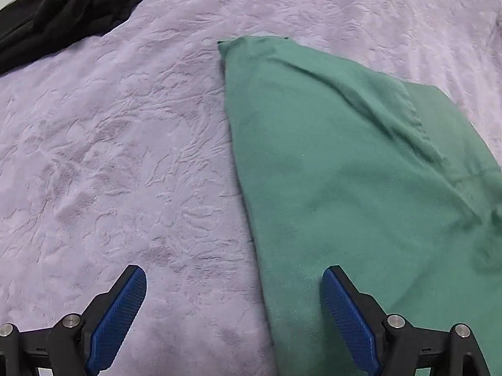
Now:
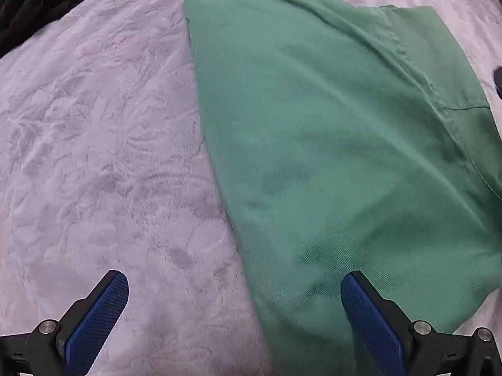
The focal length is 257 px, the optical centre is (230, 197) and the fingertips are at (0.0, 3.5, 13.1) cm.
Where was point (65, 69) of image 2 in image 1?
[108, 106]
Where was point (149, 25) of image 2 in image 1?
[203, 73]
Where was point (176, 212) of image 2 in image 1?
[229, 295]
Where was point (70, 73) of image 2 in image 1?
[114, 114]
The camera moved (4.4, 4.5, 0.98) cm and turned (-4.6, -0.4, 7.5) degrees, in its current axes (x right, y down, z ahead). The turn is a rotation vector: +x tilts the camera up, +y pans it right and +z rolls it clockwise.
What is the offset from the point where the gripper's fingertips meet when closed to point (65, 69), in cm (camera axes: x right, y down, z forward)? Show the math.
Same point in image 1: (108, 106)
Lens distortion: too large to triangulate
Depth by eye ≈ 20.9 cm
Right of the camera ≈ -17.8 cm
Down from the camera ≈ -13.8 cm
Offset = (right, down, depth) − fingertips = (-17.8, -13.8, 20.9) − (0.0, 3.5, 13.1) = (-17.8, -17.3, 7.8) cm
Would closing now pinch that exact spot? no
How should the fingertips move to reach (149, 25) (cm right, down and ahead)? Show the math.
Same point in image 1: (203, 73)
Lens distortion: too large to triangulate
Depth by eye ≈ 22.3 cm
Right of the camera ≈ -8.9 cm
Down from the camera ≈ -18.7 cm
Offset = (right, down, depth) − fingertips = (-8.9, -18.7, 22.3) − (0.0, 3.5, 13.1) = (-8.9, -22.2, 9.2) cm
Would closing now pinch that exact spot? no
